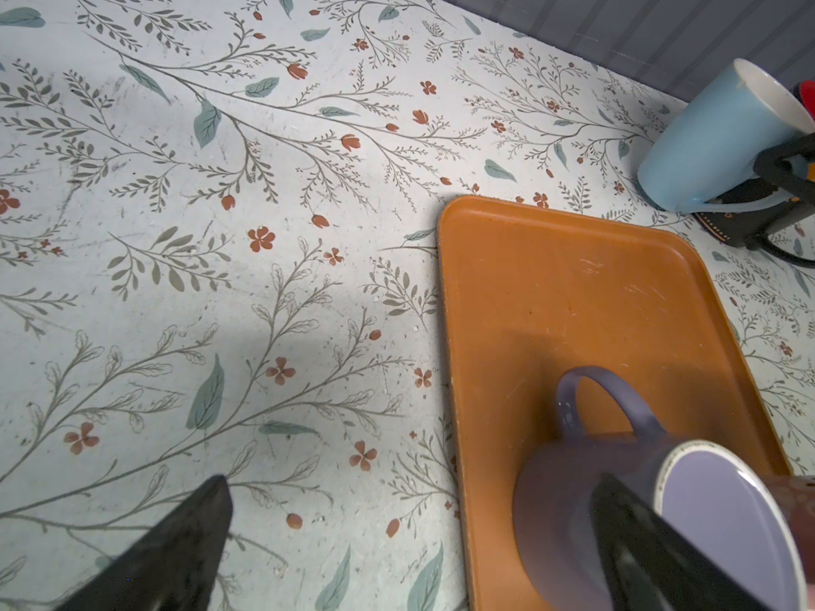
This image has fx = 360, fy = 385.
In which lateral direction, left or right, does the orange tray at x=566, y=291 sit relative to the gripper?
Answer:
right
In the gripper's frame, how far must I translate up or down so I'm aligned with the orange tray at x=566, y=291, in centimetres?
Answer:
down: 4.2 cm
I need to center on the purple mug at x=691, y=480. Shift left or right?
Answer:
right
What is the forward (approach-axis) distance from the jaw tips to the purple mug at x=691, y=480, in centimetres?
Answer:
3.8 cm
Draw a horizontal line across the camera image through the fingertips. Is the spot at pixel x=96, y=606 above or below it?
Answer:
below
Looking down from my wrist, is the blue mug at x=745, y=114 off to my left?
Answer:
no
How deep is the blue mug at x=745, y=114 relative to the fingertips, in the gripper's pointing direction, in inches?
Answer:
9.5 in
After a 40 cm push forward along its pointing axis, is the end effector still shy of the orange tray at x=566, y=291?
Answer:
no
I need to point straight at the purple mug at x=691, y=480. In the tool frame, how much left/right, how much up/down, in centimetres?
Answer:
right: 11.8 cm; down: 4.6 cm
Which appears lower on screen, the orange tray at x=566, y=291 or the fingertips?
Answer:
the fingertips
